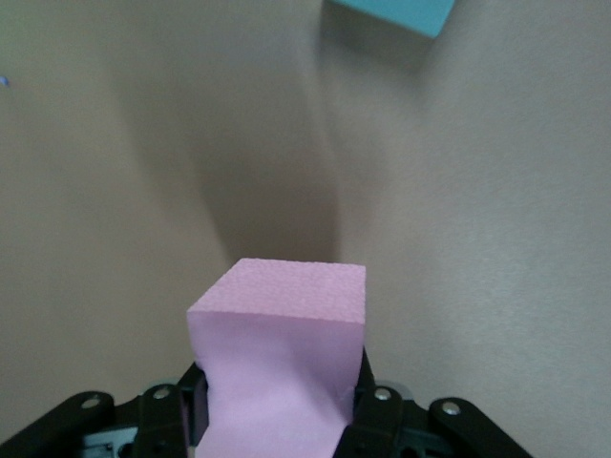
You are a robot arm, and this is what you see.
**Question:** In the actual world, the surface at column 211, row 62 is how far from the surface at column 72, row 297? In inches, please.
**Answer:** ~7.8 in

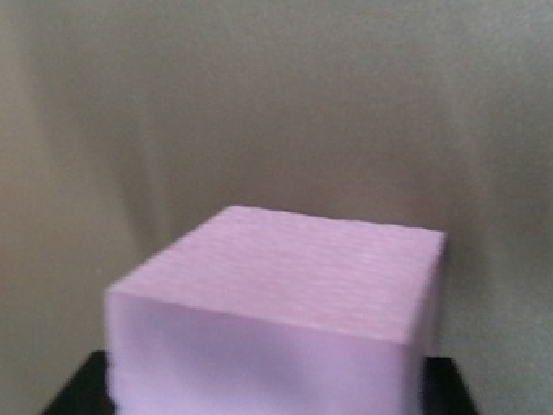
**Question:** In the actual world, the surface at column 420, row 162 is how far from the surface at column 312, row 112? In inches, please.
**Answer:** ~1.2 in

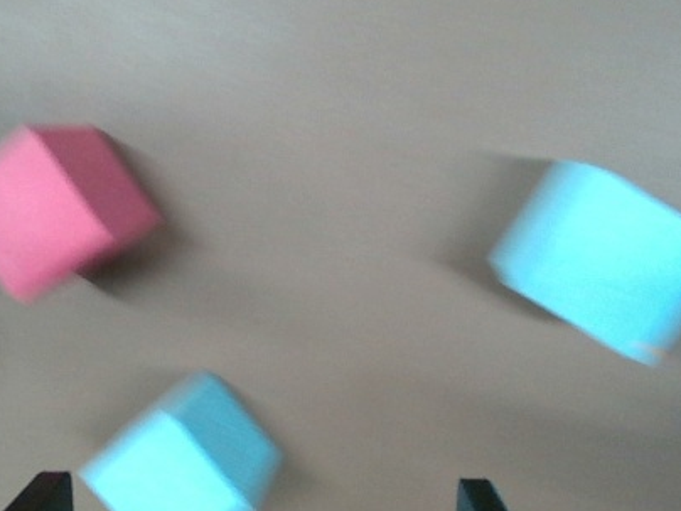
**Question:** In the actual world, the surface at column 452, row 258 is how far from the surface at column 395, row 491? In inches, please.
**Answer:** ~5.3 in

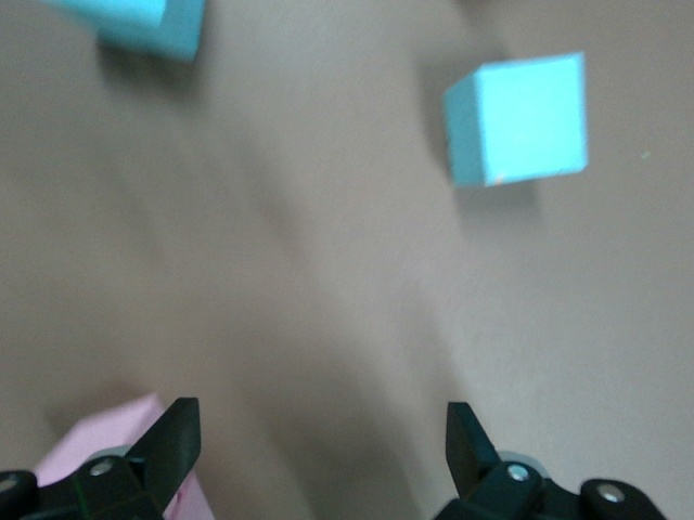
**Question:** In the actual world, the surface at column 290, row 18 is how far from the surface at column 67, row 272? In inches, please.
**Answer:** ~8.6 in

